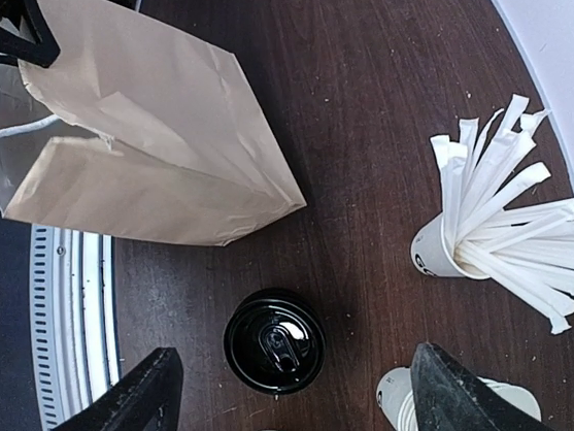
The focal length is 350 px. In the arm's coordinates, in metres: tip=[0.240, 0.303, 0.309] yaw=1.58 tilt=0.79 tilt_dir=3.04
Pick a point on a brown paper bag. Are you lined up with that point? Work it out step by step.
Brown paper bag: at (164, 153)
Spot straight below the gripper: (273, 331)
Offset right in the picture ≈ -0.075 m
Offset up in the picture ≈ 0.116 m
Picture right, in the arm's axes = (cos(yaw), sin(yaw)) = (cos(1.58), sin(1.58)) = (-0.009, 1.000)
Picture up, in the arm's axes = (-sin(yaw), cos(yaw)) = (-1.000, -0.009)
Move = offset right × picture right + offset up × picture up = -0.075 × (-0.009, 1.000) + 0.116 × (-1.000, -0.009) = (-0.115, -0.076) m
Target = tip + move = (0.240, 0.303) + (-0.115, -0.076) = (0.125, 0.227) m
Length of the move = √((-0.115)² + (-0.076)²) = 0.138 m
Lined up (within 0.02 m)? 0.138 ≥ 0.02, so no
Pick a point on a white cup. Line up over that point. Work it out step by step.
White cup: at (432, 257)
Spot straight below the gripper: (273, 331)
Offset right in the picture ≈ 0.166 m
Offset up in the picture ≈ 0.065 m
Picture right, in the arm's axes = (cos(yaw), sin(yaw)) = (cos(1.58), sin(1.58)) = (-0.009, 1.000)
Picture up, in the arm's axes = (-sin(yaw), cos(yaw)) = (-1.000, -0.009)
Move = offset right × picture right + offset up × picture up = 0.166 × (-0.009, 1.000) + 0.065 × (-1.000, -0.009) = (-0.066, 0.165) m
Target = tip + move = (0.240, 0.303) + (-0.066, 0.165) = (0.174, 0.468) m
Length of the move = √((-0.066)² + 0.165²) = 0.178 m
Lined up before moving (within 0.02 m)? 0.178 ≥ 0.02, so no
